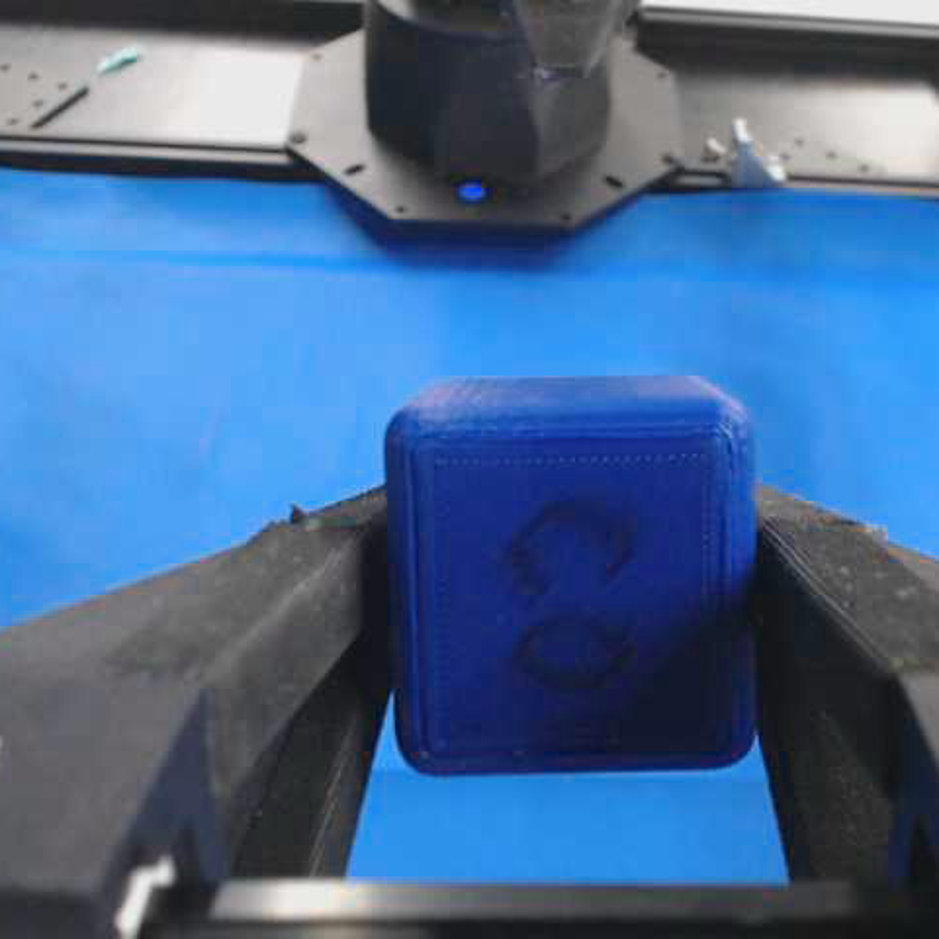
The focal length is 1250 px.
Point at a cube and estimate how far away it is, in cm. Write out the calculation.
Pixel: (572, 572)
Edge pixels: (390, 578), (752, 570)
Size in the image = sqrt((752 - 390)^2 + (578 - 570)^2) = 362 px
Physical size: about 3.7 cm
Distance from the camera = focal length * physical size / size in the image = 1250 * 3.7 / 362 = 12.8 cm
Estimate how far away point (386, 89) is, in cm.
59.7
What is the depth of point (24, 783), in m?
0.09
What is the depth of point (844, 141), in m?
0.70
